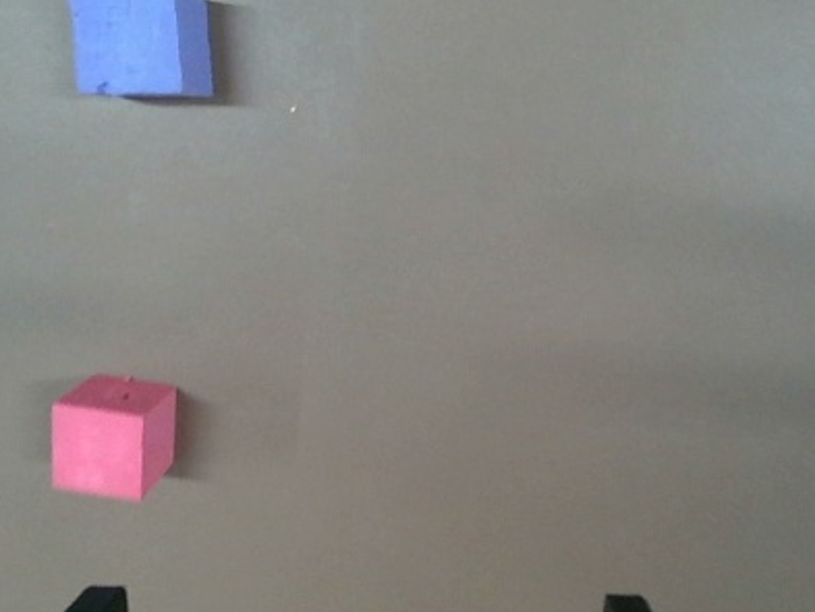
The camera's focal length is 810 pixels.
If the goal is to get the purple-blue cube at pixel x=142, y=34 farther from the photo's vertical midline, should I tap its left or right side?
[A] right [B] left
A
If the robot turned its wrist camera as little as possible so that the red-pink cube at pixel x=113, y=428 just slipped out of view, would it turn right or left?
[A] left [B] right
B
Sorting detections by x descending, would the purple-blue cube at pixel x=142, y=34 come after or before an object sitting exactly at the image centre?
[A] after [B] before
A
